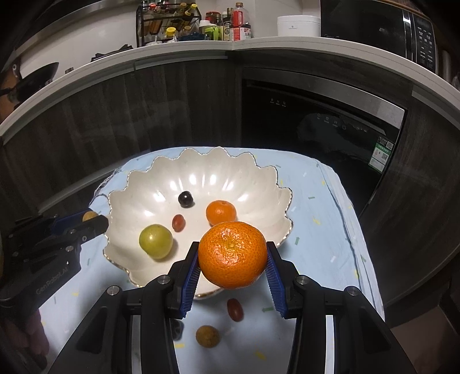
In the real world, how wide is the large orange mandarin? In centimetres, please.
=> ~4cm
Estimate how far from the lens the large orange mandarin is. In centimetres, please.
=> ~9cm
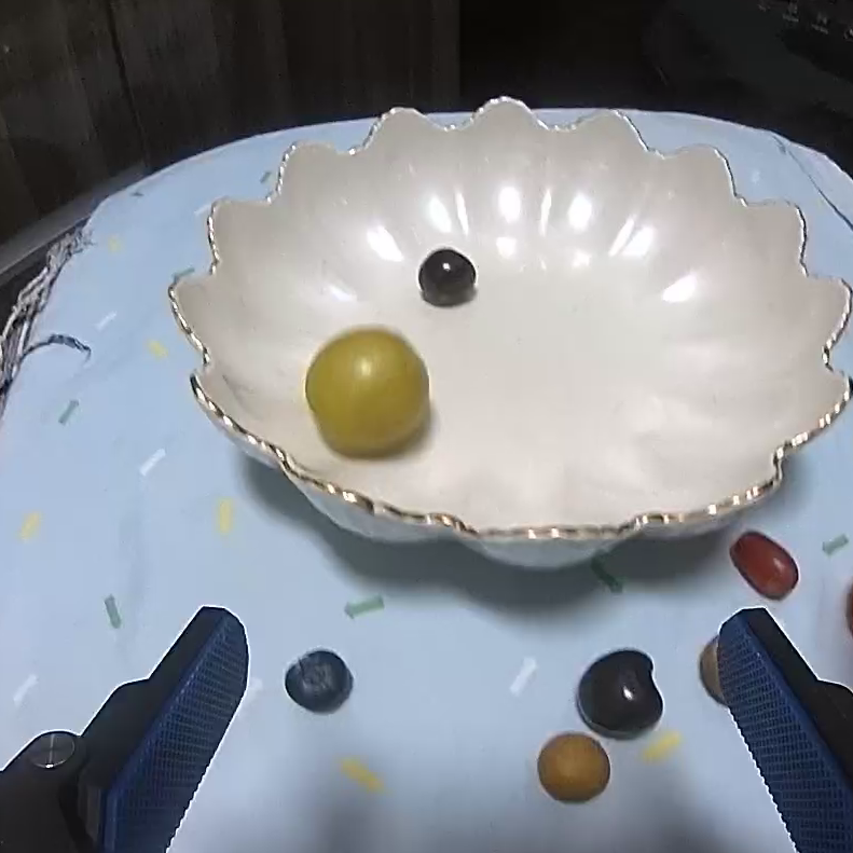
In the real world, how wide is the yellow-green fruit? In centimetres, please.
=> ~5cm
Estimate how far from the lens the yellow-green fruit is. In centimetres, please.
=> ~25cm
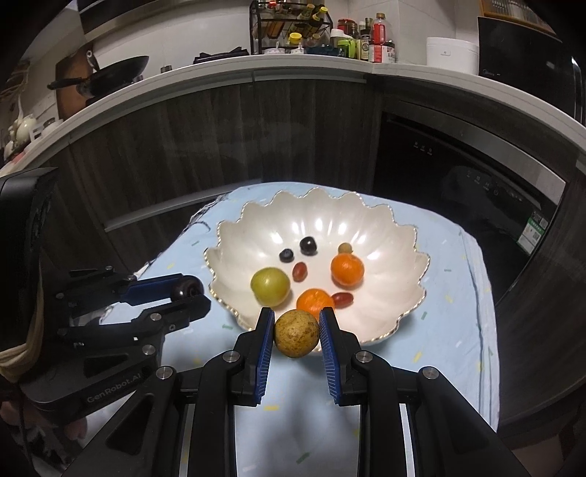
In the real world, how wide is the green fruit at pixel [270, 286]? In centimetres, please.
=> ~5cm
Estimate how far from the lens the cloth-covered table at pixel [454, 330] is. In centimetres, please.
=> ~23cm
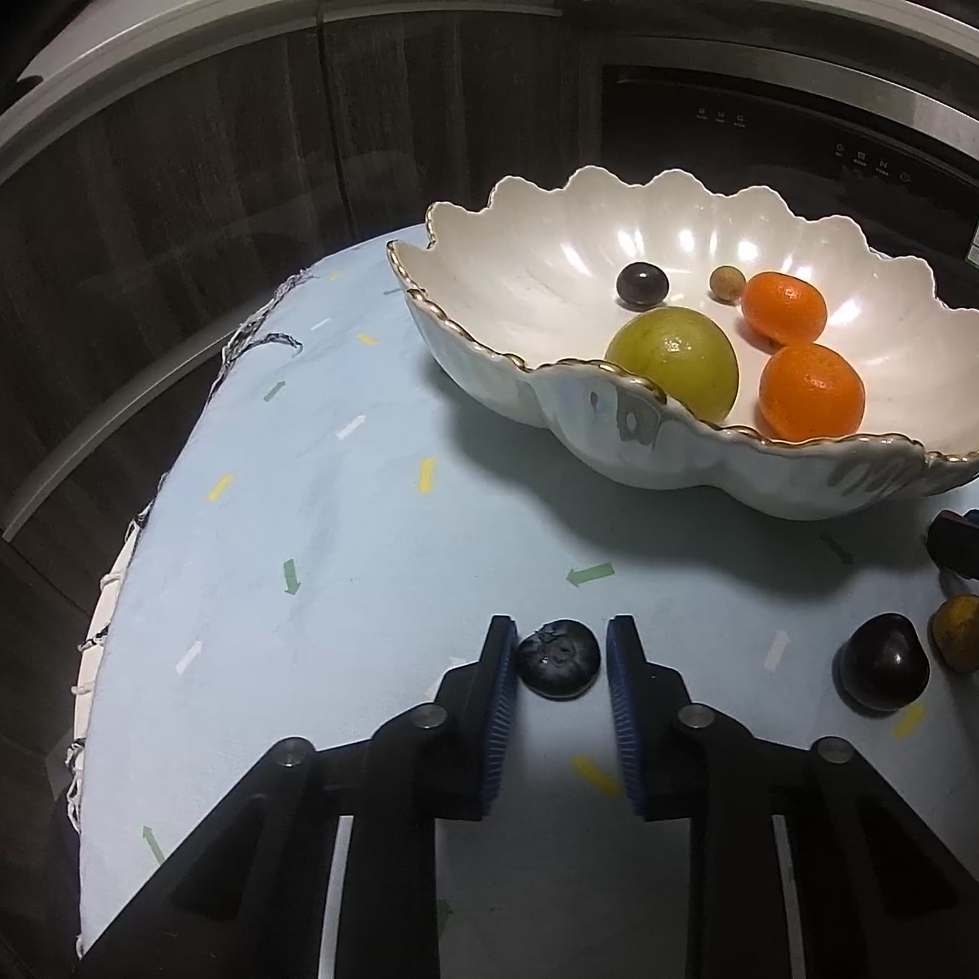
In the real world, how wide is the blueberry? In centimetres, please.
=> ~2cm
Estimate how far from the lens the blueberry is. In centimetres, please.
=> ~11cm
